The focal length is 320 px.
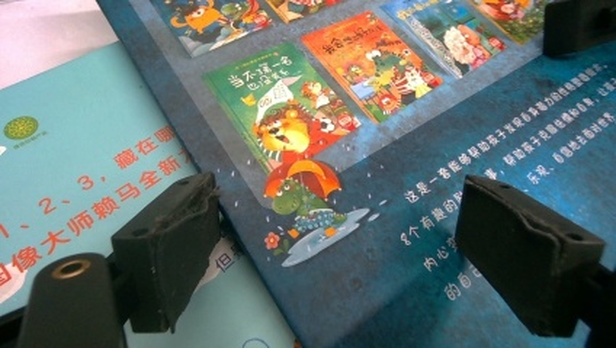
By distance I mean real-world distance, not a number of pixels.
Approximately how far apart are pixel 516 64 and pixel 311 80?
3.89 inches

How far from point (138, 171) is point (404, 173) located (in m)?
0.09

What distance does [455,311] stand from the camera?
8.5 cm

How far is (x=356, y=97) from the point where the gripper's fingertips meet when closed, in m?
0.04

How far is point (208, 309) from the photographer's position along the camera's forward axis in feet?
0.30

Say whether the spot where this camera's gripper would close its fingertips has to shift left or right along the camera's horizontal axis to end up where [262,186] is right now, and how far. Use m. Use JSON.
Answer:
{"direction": "left", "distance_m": 0.024}

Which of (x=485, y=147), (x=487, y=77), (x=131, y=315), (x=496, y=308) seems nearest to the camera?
(x=131, y=315)

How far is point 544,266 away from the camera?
2.46 inches

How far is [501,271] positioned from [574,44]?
0.13m

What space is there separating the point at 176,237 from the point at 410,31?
137mm

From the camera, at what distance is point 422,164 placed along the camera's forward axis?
0.10 meters

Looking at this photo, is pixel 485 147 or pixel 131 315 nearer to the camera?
pixel 131 315

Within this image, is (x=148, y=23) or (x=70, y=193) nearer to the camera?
(x=70, y=193)

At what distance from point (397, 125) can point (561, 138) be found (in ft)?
0.21

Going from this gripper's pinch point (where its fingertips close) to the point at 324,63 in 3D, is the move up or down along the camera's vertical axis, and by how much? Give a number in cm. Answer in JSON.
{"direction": "up", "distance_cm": 5.1}

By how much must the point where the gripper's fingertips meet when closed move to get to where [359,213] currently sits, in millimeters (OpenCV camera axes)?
(6, 4, -19)

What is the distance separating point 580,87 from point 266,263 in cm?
15.1

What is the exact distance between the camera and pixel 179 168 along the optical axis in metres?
0.11

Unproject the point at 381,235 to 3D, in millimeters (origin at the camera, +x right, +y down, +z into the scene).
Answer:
(21, 18, 92)

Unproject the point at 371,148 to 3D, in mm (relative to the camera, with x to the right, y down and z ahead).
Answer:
(21, -9, 105)

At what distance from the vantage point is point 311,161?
10.0 centimetres

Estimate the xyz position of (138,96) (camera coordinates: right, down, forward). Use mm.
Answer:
(-67, -31, 124)

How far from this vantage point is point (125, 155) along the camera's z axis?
0.11m

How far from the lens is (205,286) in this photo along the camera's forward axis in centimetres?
9.5

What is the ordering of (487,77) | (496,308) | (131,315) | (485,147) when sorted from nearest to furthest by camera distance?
1. (131,315)
2. (496,308)
3. (485,147)
4. (487,77)

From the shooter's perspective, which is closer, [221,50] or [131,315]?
[131,315]

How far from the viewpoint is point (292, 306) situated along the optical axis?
0.08 m
